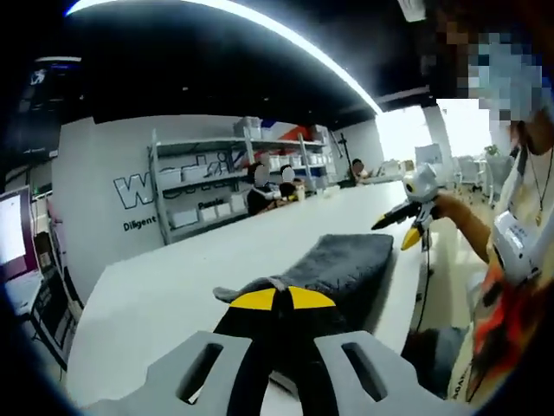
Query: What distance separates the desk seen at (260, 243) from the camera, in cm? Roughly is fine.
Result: roughly 68 cm
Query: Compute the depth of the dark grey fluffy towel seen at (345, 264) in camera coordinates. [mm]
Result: roughly 304 mm
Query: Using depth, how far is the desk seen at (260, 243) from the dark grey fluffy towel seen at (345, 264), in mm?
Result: roughly 423 mm
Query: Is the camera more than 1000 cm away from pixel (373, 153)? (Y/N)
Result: N
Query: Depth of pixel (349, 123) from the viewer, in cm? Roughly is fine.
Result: roughly 569 cm
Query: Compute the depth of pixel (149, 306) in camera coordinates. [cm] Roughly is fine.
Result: roughly 30 cm
